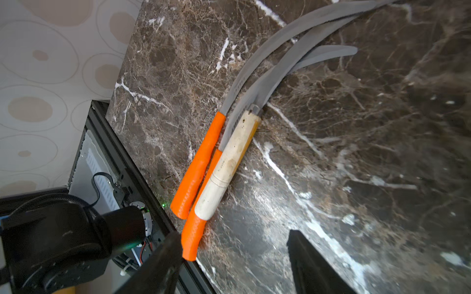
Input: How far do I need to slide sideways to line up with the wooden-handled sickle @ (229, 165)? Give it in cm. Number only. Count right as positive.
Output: -0.7
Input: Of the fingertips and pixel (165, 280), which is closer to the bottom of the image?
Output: pixel (165, 280)
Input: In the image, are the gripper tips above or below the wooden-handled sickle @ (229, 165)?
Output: below
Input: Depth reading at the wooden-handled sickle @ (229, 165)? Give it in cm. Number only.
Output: 18.1
